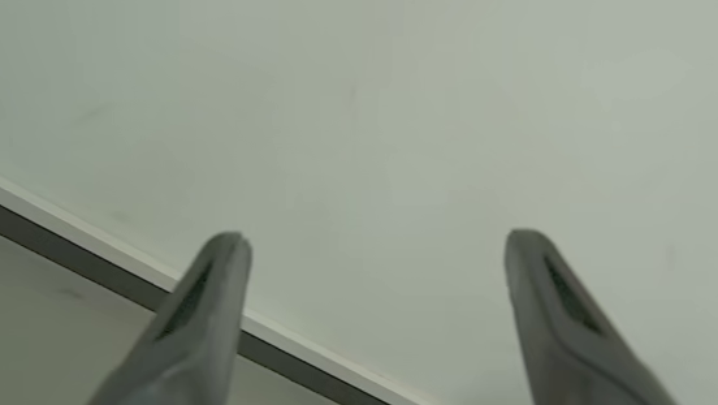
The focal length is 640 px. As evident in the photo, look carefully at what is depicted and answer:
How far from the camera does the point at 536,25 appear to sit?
0.61 meters

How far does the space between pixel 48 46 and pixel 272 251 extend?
0.32 meters

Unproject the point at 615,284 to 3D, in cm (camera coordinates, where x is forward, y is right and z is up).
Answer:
(77.4, 31.4, -9.9)

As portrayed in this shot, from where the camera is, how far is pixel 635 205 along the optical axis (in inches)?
28.19

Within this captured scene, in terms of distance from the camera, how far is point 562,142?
0.68 m

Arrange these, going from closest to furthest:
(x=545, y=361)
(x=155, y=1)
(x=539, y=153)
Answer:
(x=545, y=361), (x=155, y=1), (x=539, y=153)

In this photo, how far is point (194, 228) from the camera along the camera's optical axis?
28.59 inches

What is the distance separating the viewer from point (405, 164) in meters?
0.69

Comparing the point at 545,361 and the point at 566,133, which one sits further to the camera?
the point at 566,133

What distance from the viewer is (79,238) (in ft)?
2.36

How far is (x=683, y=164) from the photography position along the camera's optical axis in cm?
69.0

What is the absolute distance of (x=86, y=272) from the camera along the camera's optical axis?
75.0 centimetres

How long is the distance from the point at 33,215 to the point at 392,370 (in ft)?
1.56

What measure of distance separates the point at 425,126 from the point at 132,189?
1.068ft

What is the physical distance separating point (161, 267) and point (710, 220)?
0.64m

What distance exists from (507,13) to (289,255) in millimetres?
359

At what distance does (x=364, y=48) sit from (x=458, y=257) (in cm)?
27.4

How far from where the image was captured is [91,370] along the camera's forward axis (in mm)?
679

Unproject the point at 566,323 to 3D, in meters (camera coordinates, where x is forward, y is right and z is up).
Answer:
(0.085, 0.028, -0.016)

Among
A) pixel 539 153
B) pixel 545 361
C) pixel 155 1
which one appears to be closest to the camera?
pixel 545 361

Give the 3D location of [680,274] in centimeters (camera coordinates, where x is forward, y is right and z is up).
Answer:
(76.8, 39.2, -8.7)

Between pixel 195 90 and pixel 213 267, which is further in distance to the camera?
pixel 195 90

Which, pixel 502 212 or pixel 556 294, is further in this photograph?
pixel 502 212
